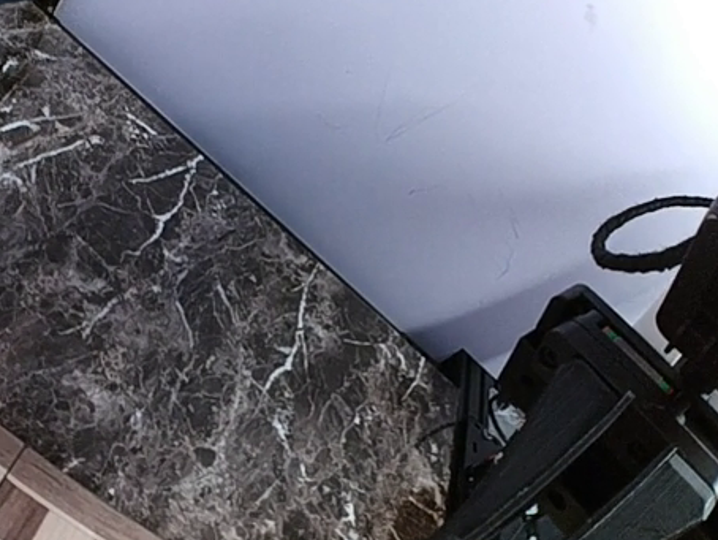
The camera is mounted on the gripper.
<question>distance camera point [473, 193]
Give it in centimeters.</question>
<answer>60.8</answer>
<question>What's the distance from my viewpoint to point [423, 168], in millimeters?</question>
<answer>605</answer>
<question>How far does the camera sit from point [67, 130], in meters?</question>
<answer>0.436</answer>
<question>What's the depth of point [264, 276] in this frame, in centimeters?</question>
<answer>52.1</answer>
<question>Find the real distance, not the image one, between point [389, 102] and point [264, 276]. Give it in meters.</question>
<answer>0.233</answer>
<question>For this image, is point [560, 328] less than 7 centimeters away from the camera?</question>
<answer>nope</answer>
